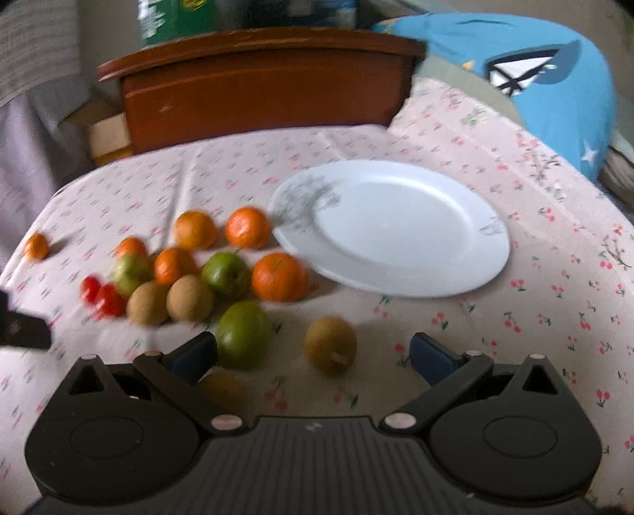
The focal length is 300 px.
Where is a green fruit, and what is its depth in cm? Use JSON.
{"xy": [245, 331], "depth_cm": 14.0}
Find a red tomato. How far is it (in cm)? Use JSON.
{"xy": [89, 288], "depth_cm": 16.9}
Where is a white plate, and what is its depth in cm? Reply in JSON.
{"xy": [386, 227], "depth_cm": 23.6}
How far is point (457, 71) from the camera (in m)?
0.30
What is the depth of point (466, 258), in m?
0.20
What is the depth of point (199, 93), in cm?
35.2
